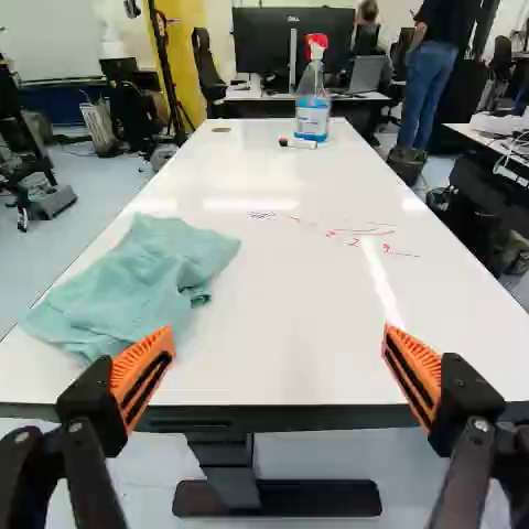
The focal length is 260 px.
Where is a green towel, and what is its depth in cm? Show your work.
Pixel: (146, 281)
Edge pixels: (69, 351), (205, 229)
Apparent span = √((205 - 69)² + (351 - 229)²) = 183 px
True span ≈ 22.9 cm
Depth = focal length · true span / apparent span = 260 · 22.9 / 183 = 32.5 cm
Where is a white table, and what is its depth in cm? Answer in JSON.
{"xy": [276, 287], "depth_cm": 33.5}
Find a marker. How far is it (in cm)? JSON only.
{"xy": [298, 144], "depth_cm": 81.5}
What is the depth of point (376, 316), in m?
0.297
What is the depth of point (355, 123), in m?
2.107
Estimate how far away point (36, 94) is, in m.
3.884
